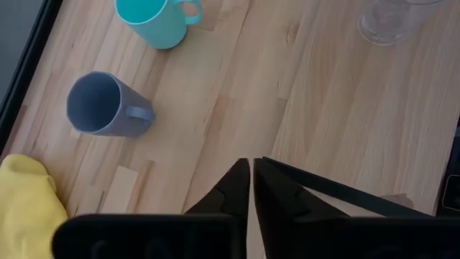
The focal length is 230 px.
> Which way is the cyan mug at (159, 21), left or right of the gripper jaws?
left
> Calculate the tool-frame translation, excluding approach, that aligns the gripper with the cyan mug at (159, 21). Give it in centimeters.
11.5cm to the left, 9.1cm up
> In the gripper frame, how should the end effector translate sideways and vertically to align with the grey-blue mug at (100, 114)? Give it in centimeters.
22.0cm to the left, 4.4cm down
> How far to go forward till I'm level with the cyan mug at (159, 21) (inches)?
~10.6in
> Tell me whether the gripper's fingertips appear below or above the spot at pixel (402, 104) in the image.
below
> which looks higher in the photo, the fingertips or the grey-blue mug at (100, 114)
the grey-blue mug at (100, 114)
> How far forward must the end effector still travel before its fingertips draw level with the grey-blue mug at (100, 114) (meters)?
~0.259m
